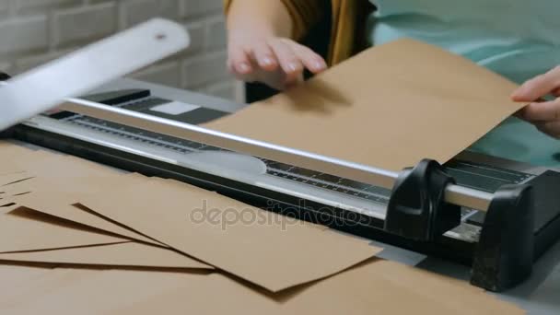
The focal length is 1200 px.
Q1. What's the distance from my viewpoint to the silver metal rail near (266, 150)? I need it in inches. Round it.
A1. 39in

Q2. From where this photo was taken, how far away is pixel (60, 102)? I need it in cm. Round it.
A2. 114cm

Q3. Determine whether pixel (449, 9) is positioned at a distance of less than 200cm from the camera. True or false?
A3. true

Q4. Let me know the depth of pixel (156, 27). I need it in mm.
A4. 1284mm

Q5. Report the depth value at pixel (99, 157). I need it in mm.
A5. 1113mm

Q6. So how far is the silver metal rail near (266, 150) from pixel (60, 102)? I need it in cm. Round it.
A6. 25cm

